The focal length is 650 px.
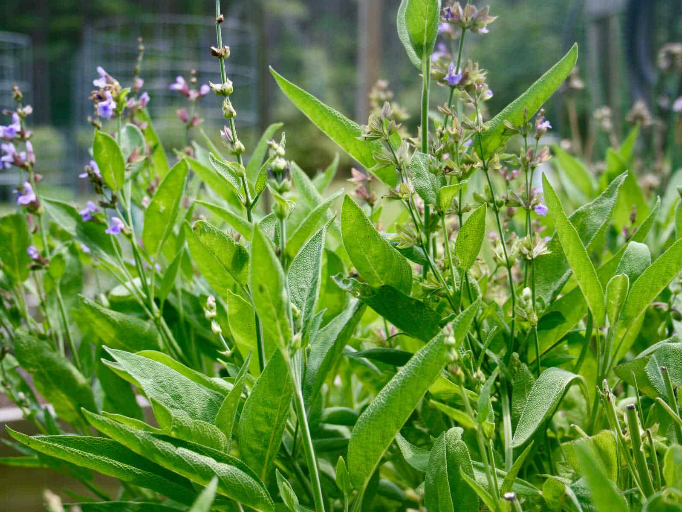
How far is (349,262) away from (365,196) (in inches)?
2.0

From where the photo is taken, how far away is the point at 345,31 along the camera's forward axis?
7.85m

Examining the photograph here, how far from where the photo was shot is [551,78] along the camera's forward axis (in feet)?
1.20

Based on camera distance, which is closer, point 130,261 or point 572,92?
point 130,261

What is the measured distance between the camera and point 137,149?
0.51 m

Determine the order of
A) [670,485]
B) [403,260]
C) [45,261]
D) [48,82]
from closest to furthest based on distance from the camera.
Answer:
[670,485] → [403,260] → [45,261] → [48,82]

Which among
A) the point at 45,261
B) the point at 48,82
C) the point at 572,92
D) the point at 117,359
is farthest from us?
the point at 48,82

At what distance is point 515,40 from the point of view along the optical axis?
6234 millimetres

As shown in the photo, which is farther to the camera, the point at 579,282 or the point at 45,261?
the point at 45,261

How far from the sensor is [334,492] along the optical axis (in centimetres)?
40

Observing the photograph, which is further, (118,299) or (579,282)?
(118,299)

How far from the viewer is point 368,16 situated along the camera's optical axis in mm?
5495

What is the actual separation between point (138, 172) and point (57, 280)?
0.11m

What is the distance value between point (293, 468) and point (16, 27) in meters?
10.3

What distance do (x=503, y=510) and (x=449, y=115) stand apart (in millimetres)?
248

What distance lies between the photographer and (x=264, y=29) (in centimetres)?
316

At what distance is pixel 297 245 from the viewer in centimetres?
35

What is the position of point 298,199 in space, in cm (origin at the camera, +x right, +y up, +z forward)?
(-3, 5, 53)

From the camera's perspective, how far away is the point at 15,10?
30.1 ft

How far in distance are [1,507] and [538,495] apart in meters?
0.89

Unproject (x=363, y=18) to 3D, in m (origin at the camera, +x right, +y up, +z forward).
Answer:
(0.20, 2.11, 5.83)

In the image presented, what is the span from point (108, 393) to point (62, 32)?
10229 mm

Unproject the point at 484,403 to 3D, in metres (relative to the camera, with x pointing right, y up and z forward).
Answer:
(0.06, -0.06, 0.27)
